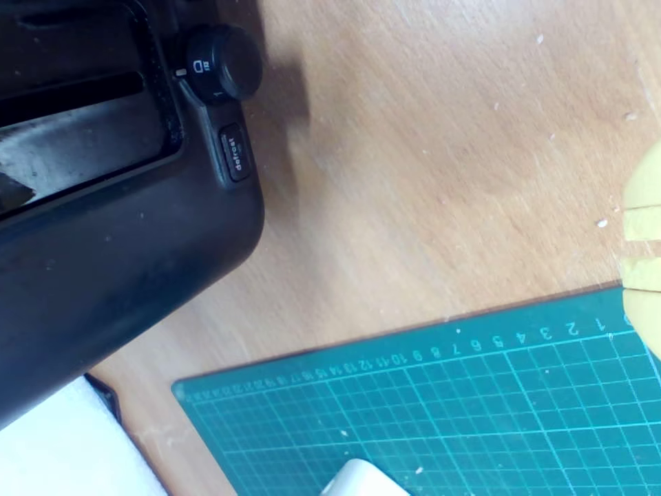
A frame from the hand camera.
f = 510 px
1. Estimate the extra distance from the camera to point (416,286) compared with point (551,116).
Approx. 7.9 cm
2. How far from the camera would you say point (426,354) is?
Approx. 33.9 cm
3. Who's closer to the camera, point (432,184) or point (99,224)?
Point (99,224)
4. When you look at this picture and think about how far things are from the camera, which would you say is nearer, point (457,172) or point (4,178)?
Point (4,178)
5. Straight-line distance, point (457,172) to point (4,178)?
Approx. 20.7 cm
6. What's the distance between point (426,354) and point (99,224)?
Approx. 21.7 cm
